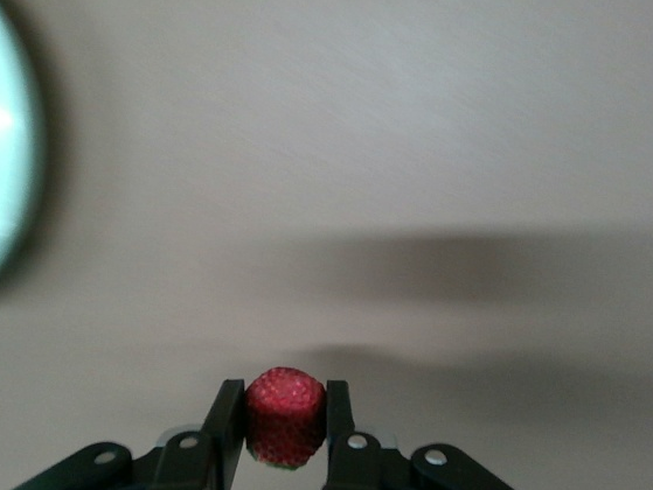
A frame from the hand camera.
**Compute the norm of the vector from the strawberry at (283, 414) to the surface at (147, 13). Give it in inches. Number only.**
7.2

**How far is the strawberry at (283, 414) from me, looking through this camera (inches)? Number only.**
5.3

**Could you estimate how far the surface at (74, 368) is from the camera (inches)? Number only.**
9.5

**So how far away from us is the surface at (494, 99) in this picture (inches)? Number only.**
6.9

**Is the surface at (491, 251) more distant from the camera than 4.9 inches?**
Yes

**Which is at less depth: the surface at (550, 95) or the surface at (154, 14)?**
surface at (550, 95)

